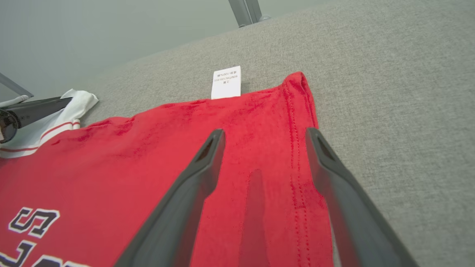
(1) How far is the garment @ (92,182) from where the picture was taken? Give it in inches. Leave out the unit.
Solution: 6.8
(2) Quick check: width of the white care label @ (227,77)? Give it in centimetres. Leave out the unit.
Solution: 2.7
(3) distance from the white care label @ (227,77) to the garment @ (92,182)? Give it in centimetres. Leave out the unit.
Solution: 14.9
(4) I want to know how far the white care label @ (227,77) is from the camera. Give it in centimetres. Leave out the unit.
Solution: 18.1
